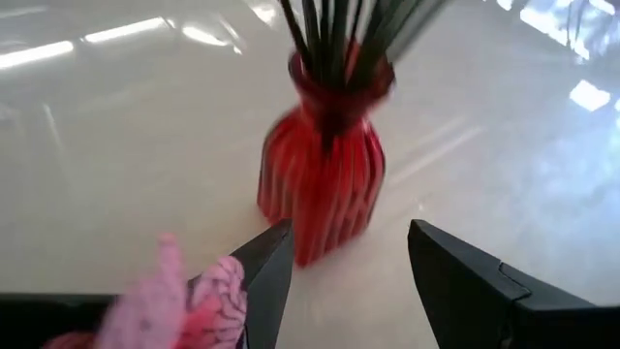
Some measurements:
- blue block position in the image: not in frame
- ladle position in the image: ladle not visible
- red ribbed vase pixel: 325,189
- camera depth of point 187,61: 26.5 cm
